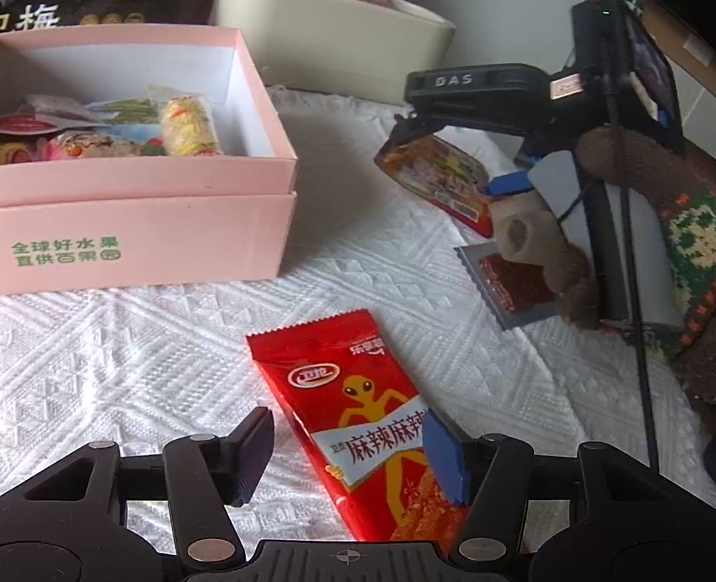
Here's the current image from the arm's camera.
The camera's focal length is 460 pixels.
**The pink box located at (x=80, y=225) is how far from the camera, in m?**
Roughly 0.157 metres from the viewpoint.

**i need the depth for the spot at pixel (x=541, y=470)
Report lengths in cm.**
8.8 centimetres, roughly.

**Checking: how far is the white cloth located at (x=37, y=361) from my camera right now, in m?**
Looks like 0.152 metres.

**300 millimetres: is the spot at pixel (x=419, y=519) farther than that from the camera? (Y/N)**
N

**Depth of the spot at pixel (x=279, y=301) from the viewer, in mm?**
Roughly 216 millimetres.

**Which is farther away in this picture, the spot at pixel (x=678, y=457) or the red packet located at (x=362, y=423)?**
It's the spot at pixel (x=678, y=457).

